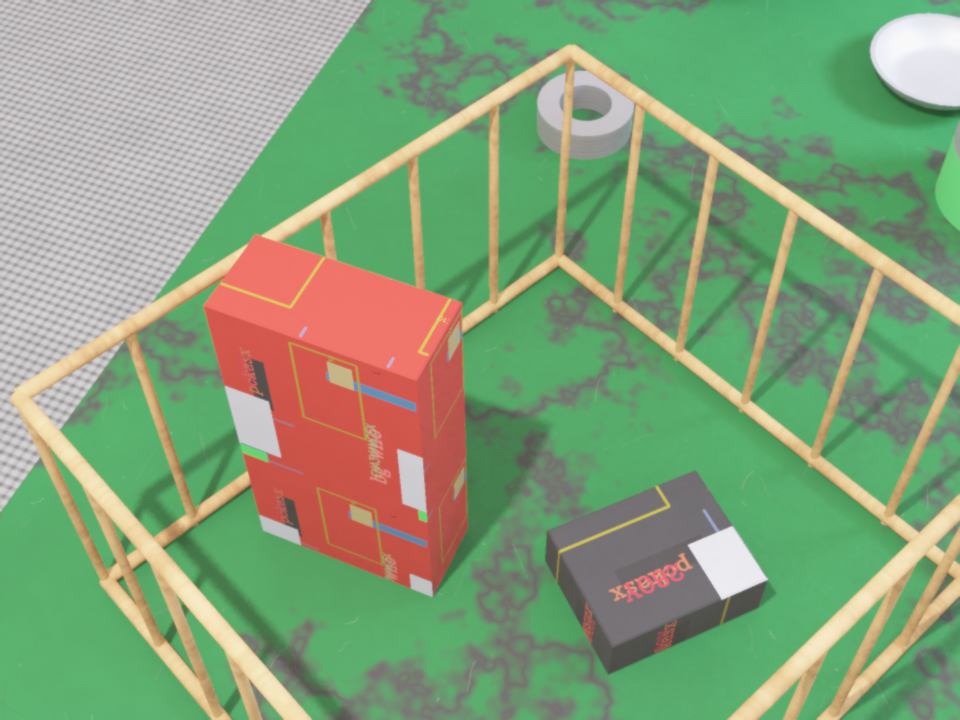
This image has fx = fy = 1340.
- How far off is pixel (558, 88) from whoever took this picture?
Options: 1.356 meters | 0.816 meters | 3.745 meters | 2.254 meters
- 0.816 meters
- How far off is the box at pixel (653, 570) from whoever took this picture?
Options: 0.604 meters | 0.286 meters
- 0.604 meters
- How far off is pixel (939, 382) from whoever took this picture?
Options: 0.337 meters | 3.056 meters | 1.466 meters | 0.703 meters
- 0.703 meters
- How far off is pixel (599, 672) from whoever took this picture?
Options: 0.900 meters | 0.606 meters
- 0.606 meters
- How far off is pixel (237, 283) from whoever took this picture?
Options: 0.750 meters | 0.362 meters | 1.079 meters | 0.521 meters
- 0.521 meters
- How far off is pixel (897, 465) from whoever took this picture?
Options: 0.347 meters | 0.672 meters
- 0.672 meters
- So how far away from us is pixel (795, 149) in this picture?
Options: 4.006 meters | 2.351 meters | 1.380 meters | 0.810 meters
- 0.810 meters
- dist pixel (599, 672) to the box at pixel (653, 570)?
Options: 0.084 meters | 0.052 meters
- 0.052 meters
